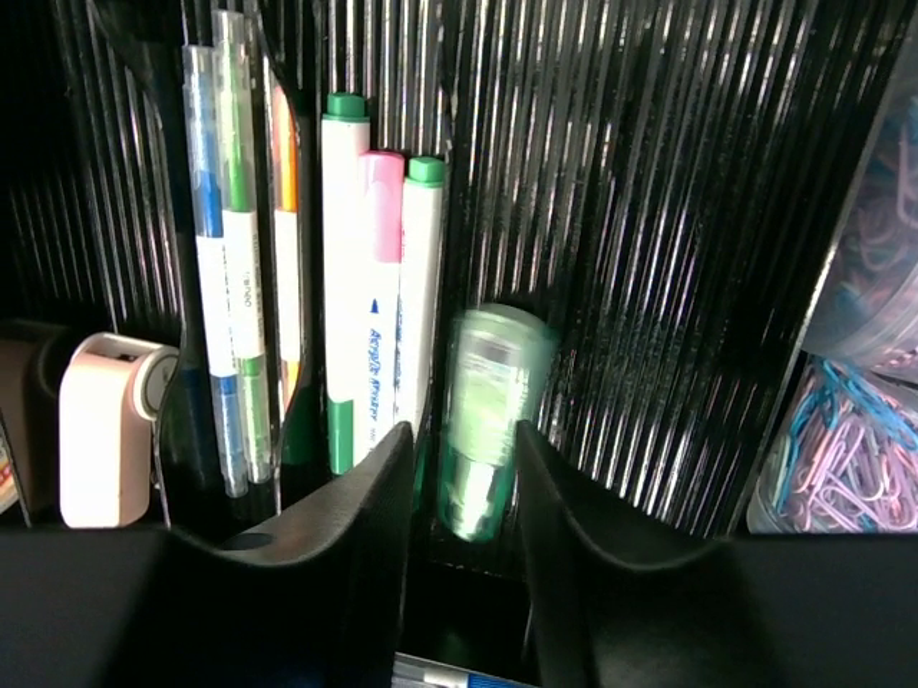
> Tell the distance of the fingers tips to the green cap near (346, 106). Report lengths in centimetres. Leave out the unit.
9.0
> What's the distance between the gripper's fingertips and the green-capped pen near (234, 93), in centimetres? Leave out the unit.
11.1
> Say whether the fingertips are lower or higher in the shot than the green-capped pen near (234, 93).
lower
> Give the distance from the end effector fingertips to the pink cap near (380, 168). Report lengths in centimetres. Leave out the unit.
7.2
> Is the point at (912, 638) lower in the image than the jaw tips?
yes
